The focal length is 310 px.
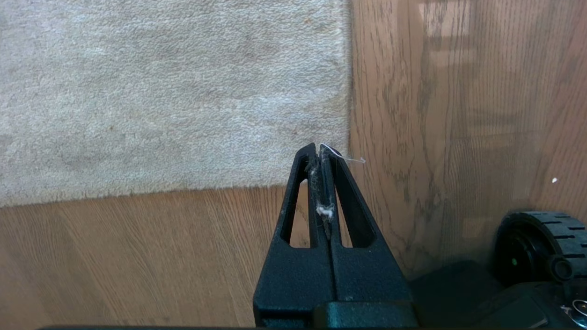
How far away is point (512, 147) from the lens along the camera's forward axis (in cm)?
44.3

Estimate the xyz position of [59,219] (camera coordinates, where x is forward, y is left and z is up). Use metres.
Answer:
(0.531, 0.422, -0.098)

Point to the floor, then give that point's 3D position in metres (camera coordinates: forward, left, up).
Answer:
[459,115], at (0.427, -0.235, 0.070)

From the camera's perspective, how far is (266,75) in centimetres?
40.1

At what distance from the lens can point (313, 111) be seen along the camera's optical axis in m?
0.41

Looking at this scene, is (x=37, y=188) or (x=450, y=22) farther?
(x=37, y=188)

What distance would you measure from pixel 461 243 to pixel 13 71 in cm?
73.2

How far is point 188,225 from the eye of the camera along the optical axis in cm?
51.5

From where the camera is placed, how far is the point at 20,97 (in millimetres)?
430

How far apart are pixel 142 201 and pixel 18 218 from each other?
247mm

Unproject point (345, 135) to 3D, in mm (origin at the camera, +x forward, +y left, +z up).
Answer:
(434, -74, 42)

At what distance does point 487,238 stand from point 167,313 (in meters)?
0.62

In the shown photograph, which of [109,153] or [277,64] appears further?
[109,153]

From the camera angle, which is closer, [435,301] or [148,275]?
[435,301]

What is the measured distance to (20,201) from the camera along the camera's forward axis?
1.668ft

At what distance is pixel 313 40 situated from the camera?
38.4 cm

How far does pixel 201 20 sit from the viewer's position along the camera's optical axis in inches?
14.94

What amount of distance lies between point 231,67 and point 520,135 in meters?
0.42
